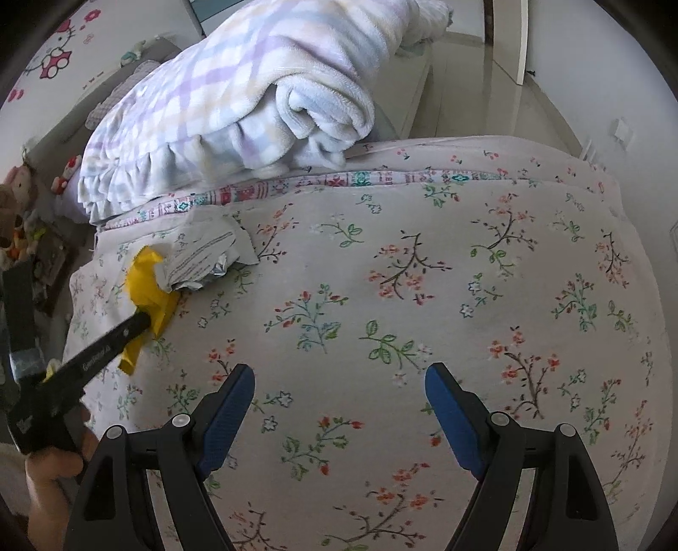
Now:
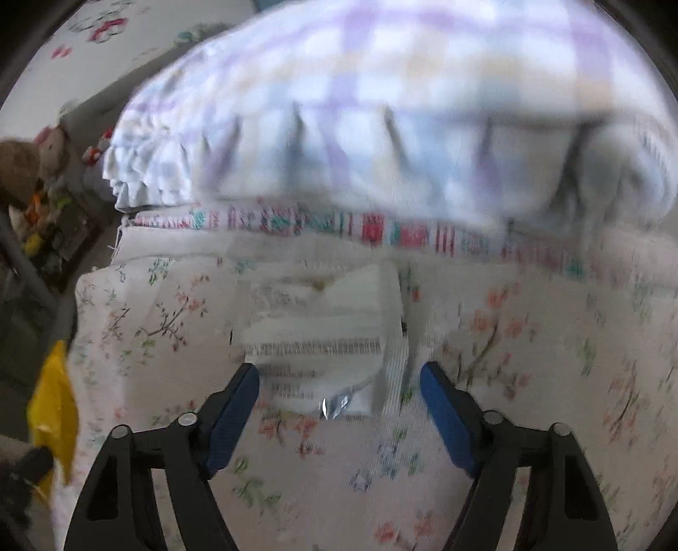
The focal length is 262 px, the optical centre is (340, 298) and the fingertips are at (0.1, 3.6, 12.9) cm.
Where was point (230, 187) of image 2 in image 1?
[148, 194]
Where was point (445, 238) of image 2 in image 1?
[263, 188]
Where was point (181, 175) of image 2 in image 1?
[129, 190]
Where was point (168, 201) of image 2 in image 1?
[125, 208]
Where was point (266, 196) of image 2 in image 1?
[171, 192]
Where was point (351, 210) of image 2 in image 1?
[212, 188]
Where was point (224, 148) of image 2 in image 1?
[144, 172]
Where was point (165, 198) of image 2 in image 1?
[123, 206]
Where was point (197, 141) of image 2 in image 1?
[133, 168]
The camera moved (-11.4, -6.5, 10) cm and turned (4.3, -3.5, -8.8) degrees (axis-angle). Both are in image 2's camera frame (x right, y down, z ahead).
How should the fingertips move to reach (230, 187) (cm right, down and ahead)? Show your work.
Match in image 1: (148, 194)
Lens distortion: too large to triangulate
Depth by eye ~ 14.0 cm
Right of the camera ~ -6.8 cm
Down from the camera ~ -6.8 cm
Offset = (right, down, depth) - fingertips = (-6.8, -6.8, 14.0) - (0.1, 3.6, 12.9) = (-6.9, -10.4, 1.1) cm
Is that point where the fingertips would close? no
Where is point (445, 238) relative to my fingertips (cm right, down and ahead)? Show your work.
Match in image 1: (263, 188)
Lens distortion: too large to triangulate
Depth by eye ~ 15.4 cm
Right of the camera ~ 6.6 cm
Down from the camera ~ -3.8 cm
Offset = (right, down, depth) - fingertips = (6.6, -3.8, 15.4) - (0.1, 3.6, 12.9) = (6.5, -7.4, 2.5) cm
Is that point where the fingertips would close? no
